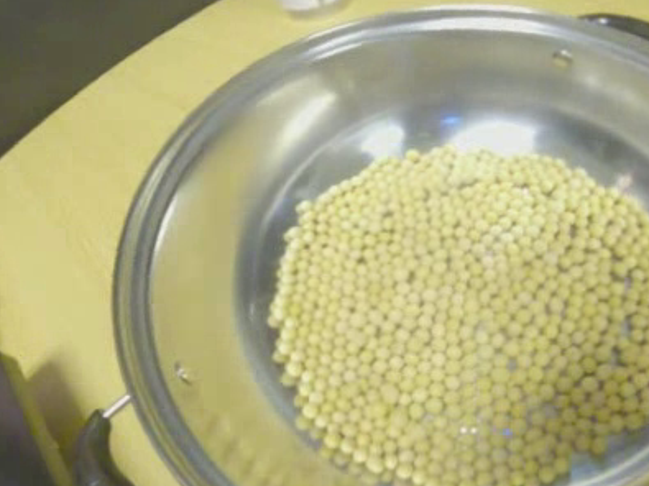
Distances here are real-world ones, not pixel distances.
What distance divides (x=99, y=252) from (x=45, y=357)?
8.9 cm

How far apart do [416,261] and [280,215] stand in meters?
0.071

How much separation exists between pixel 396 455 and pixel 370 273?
3.69 inches

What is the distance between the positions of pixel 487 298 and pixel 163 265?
5.46 inches

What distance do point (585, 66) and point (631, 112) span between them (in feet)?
0.104

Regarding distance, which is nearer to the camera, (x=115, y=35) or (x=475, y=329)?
(x=475, y=329)

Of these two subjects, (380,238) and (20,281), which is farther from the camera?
(20,281)

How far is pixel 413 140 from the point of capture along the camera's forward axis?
269mm

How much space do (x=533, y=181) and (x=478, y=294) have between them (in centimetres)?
7.5

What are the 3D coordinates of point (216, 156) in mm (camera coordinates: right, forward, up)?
(-48, 242, 47)

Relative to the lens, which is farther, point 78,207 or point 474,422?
point 78,207

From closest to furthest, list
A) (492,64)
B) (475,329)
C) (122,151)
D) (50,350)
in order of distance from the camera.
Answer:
(475,329) → (492,64) → (50,350) → (122,151)

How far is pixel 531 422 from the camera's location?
7.24 inches

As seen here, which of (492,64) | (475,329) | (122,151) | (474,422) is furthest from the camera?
(122,151)

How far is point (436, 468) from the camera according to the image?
0.598 ft

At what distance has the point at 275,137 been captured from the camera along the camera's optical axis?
10.14 inches

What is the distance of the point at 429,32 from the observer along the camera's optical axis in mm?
240

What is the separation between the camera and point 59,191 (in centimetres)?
39.8

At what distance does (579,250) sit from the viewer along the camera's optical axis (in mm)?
223

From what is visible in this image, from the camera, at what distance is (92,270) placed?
0.323 meters

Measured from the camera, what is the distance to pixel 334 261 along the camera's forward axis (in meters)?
0.249

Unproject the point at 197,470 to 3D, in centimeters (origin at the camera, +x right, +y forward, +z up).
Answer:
(-4.0, 15.2, -8.3)

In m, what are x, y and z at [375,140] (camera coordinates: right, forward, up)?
(0.027, 0.270, 0.061)
